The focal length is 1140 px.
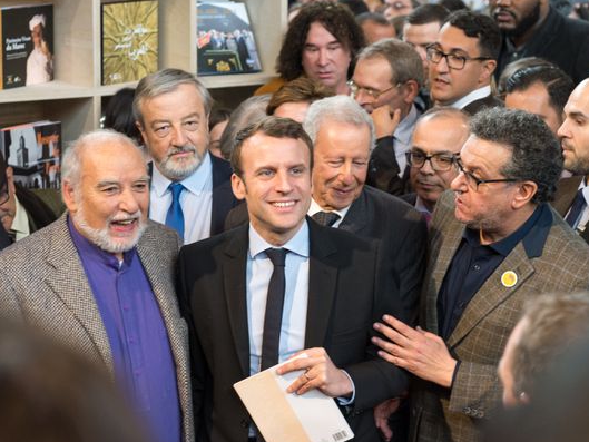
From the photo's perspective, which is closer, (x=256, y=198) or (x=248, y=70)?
(x=256, y=198)

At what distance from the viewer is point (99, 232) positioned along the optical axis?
9.59 ft

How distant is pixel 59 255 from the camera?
289 cm

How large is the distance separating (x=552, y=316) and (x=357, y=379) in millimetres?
1565

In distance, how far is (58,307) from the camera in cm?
282

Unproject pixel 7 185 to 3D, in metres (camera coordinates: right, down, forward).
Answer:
(-1.04, -0.13, 4.10)

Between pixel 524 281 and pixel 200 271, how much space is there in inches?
32.7

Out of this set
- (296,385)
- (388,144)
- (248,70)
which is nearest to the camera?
(296,385)

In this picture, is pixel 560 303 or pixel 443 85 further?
pixel 443 85

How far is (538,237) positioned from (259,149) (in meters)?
0.76

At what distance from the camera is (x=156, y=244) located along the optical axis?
3.10 metres

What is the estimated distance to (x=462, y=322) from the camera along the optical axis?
2.98 metres

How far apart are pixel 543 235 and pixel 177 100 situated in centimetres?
152

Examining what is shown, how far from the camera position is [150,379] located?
9.50 ft

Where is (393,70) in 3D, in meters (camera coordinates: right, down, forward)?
(0.42, -0.63, 4.78)

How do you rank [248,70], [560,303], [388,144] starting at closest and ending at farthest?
[560,303] → [388,144] → [248,70]

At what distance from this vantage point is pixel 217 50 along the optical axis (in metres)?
5.30

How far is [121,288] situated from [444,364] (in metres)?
0.86

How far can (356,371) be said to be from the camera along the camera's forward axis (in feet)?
9.45

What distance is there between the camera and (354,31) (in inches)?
216

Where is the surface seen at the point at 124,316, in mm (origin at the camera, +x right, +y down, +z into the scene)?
(-437, 246, 2907)

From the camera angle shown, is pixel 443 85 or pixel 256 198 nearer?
pixel 256 198

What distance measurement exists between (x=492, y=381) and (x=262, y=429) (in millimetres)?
587
